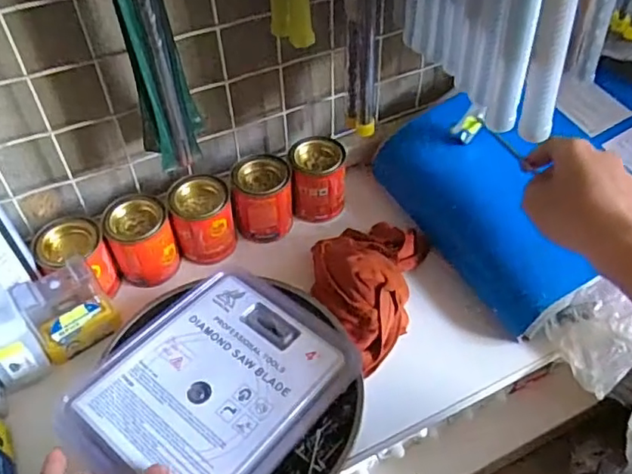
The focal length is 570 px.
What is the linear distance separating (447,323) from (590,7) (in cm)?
28.2

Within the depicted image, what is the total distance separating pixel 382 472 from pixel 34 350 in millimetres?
434

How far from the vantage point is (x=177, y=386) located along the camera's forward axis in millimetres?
397

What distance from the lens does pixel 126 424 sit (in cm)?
37.7

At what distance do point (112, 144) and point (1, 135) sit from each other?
0.298ft

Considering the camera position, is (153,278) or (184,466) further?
(153,278)

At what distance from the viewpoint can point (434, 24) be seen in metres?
0.465

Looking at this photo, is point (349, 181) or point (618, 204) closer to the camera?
point (618, 204)

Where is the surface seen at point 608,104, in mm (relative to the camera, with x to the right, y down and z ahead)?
(288, -130, 565)

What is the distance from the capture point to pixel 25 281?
0.443 meters

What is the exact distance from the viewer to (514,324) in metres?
0.471

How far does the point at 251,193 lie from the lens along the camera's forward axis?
528 millimetres

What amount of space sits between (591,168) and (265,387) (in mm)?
265

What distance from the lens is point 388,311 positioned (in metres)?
0.471

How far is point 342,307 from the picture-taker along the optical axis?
1.560 ft

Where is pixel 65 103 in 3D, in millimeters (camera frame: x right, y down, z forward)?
(-215, -115, 489)

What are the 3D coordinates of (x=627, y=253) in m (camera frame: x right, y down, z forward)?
(0.181, 0.010, 0.334)

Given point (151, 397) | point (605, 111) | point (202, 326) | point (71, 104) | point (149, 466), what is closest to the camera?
point (149, 466)

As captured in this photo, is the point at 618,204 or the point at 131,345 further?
the point at 131,345

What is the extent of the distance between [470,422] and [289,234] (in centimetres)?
35.0

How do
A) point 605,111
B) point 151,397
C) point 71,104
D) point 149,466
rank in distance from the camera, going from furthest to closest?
point 605,111
point 71,104
point 151,397
point 149,466

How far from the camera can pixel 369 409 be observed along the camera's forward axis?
1.568 feet

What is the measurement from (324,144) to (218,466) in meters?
0.309
